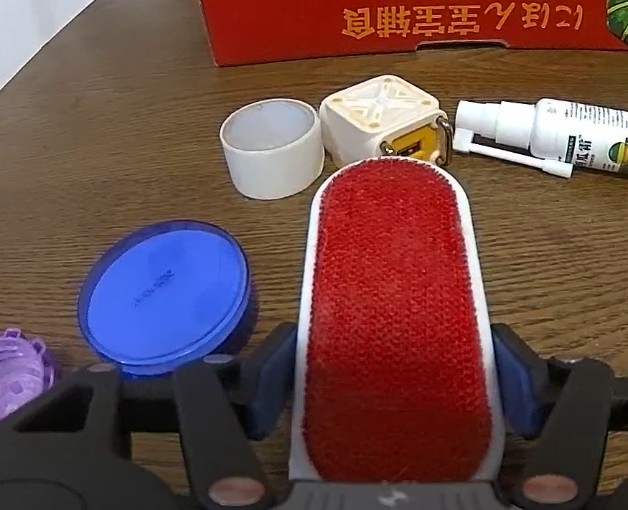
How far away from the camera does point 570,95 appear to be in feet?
0.861

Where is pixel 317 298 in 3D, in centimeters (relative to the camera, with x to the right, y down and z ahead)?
(0.1, 1.2, 14.6)

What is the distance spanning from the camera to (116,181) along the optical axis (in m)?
0.262

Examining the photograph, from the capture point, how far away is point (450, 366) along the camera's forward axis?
5.07 inches

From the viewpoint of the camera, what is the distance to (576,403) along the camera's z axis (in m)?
0.080

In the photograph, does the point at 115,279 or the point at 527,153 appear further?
the point at 527,153

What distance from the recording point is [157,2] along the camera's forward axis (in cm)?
46.0

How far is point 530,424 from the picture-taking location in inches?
3.93

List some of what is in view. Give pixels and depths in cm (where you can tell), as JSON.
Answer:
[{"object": "white spray bottle", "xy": [571, 138], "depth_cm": 20.4}, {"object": "blue lid", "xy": [166, 292], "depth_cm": 17.5}, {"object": "white ring cap", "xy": [273, 148]}, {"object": "cream cube plug", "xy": [388, 120], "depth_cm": 20.7}, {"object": "red-faced lint brush", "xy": [395, 299], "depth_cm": 14.2}]

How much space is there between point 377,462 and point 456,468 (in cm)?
1.8

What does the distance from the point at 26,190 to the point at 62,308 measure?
10.3 centimetres

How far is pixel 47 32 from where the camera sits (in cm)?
68.2

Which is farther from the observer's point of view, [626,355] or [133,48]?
[133,48]

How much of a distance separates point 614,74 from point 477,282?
22.2 cm

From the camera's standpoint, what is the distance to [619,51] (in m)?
0.296

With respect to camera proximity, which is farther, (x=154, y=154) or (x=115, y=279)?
(x=154, y=154)

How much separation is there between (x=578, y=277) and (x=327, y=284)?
9.7 centimetres

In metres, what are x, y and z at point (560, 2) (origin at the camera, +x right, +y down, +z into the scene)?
(0.148, -0.154, 0.276)
